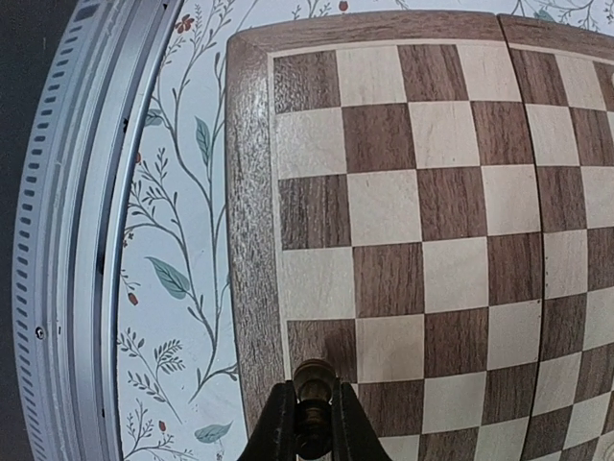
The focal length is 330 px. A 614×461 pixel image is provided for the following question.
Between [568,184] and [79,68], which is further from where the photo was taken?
[79,68]

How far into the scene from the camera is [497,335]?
0.407ft

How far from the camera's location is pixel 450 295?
0.421 ft

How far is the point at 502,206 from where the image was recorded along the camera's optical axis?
12.6cm

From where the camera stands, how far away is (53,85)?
19.5 cm

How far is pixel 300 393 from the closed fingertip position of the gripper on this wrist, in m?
0.006

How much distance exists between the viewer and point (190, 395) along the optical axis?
17.1 cm

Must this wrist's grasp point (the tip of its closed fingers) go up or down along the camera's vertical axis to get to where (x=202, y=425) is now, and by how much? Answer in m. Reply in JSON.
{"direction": "down", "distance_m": 0.069}

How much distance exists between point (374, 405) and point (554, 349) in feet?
0.299

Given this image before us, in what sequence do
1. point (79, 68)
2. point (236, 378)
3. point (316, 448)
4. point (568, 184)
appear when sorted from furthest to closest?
1. point (79, 68)
2. point (236, 378)
3. point (568, 184)
4. point (316, 448)

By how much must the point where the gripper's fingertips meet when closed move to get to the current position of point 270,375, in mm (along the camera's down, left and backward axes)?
(15, 19, -46)

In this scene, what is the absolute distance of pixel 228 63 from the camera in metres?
0.147

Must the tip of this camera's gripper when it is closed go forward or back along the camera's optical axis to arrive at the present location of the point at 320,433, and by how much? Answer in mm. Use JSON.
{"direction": "back", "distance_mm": 25}

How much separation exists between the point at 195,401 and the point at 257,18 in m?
0.236

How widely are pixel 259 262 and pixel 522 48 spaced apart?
6.64 inches

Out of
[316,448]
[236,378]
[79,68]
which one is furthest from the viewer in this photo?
[79,68]

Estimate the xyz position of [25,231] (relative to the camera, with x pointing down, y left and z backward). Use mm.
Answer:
(3, 228, -194)

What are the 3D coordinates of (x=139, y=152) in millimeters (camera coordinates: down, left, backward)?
(-47, 104, -180)

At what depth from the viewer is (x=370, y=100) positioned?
0.135 m

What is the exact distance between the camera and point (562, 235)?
12.0 cm

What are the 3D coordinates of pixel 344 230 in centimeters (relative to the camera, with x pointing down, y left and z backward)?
(0.1, -1.5, -13.6)

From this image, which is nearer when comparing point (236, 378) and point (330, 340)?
point (330, 340)

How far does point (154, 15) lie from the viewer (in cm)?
18.3

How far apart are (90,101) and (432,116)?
22.2 cm

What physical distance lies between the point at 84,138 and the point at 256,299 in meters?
0.169

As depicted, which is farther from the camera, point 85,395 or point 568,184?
point 85,395

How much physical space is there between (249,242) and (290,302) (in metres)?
0.031
